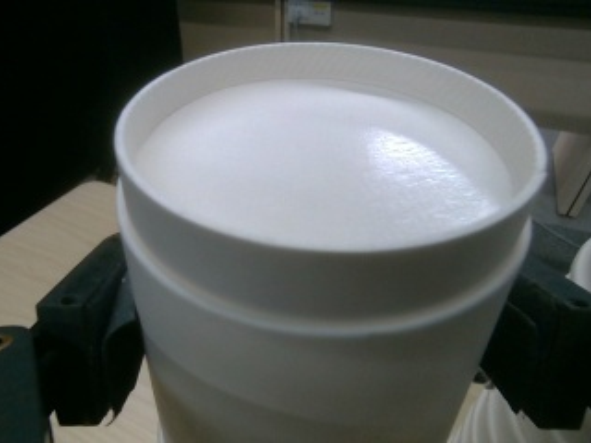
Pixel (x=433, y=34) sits 136cm from the camera.
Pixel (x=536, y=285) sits 8cm from the camera.
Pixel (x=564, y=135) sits 150cm from the camera.
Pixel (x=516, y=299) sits 8cm from the camera.
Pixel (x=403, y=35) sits 141cm from the camera.
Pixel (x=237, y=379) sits 6cm from the camera.
